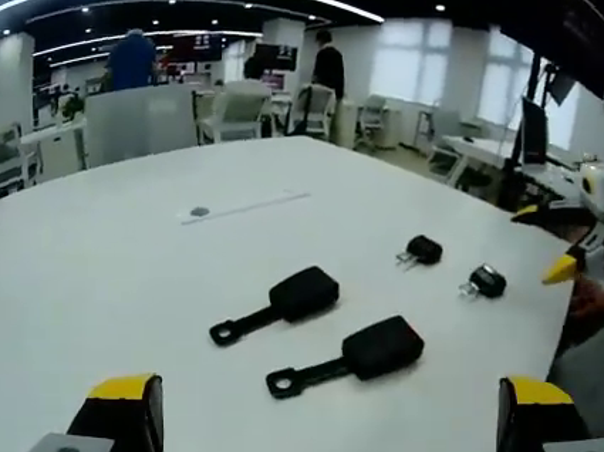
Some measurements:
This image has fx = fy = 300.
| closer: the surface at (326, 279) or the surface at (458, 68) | The surface at (326, 279). |
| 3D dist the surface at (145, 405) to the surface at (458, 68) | 458.4 cm. |
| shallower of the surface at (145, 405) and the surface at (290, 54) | The surface at (145, 405). |
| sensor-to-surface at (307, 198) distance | 64.0 cm. |
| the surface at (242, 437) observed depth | 20.1 cm. |
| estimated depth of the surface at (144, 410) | 6.7 cm. |
